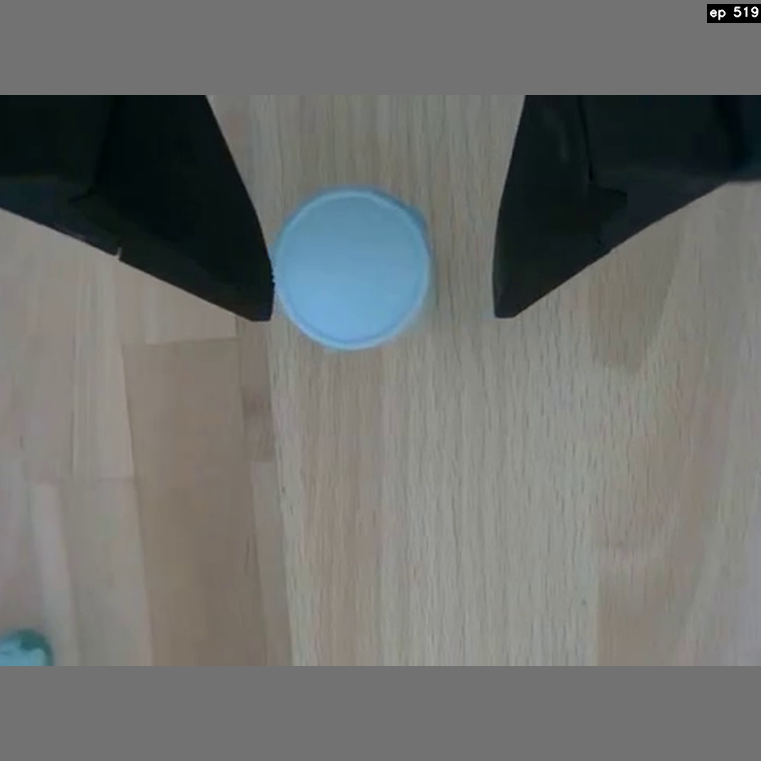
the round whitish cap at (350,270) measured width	26 mm
